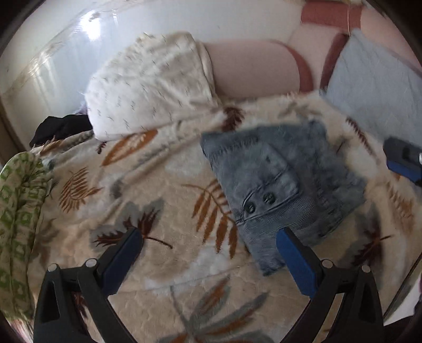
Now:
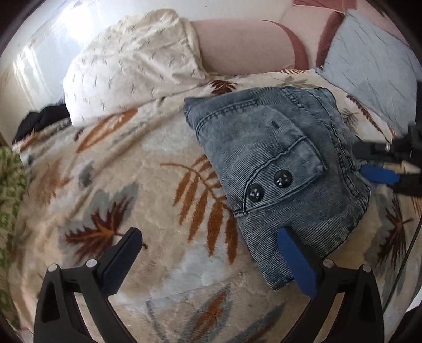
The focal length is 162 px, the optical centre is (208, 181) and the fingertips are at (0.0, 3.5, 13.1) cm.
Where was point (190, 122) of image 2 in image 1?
[206, 153]
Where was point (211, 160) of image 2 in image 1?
[221, 184]
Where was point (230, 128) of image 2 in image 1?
[235, 161]
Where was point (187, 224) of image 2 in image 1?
[202, 231]
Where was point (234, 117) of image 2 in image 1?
[239, 152]
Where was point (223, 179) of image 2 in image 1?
[229, 198]
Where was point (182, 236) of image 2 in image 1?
[198, 240]
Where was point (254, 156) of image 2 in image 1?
[250, 182]
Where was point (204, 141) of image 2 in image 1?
[216, 170]
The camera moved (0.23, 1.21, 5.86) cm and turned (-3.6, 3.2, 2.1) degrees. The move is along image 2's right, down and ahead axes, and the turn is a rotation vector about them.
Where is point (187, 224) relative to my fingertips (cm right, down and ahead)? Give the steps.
Match in image 1: (202, 231)
Lens distortion: small
Corrected for the turn = (202, 231) rotated by (3.6, -3.2, -2.1) degrees = (195, 221)
Shift in x = 195 − 187 = 8 px, too small to triangulate
Depth ≈ 14.2 cm
Right of the camera = (x − centre x) × depth ÷ focal length = (187 − 208) × 14.2 ÷ 162 = -1.8 cm
Down from the camera = (y − centre y) × depth ÷ focal length = (224 − 181) × 14.2 ÷ 162 = 3.8 cm
Offset = (right, down, depth) − fingertips = (-1.8, 3.8, 14.2) − (0.0, 3.5, 13.1) = (-1.8, 0.3, 1.1) cm
Between the fingers? maybe
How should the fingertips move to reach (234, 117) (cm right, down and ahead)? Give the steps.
Match in image 1: (239, 152)
Lens distortion: too large to triangulate
Depth ≈ 15.0 cm
Right of the camera ≈ 2.6 cm
Down from the camera ≈ -6.3 cm
Offset = (right, down, depth) − fingertips = (2.6, -6.3, 15.0) − (0.0, 3.5, 13.1) = (2.6, -9.8, 1.9) cm
Between the fingers? no
